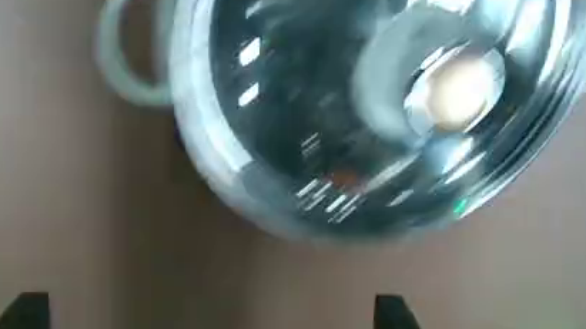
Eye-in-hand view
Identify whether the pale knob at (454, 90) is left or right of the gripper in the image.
Looks like right.
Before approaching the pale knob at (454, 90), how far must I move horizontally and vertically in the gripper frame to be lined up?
You'd move 10.6 cm to the right and 5.2 cm up.
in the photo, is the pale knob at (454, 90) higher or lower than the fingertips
The pale knob at (454, 90) is higher in the photo.
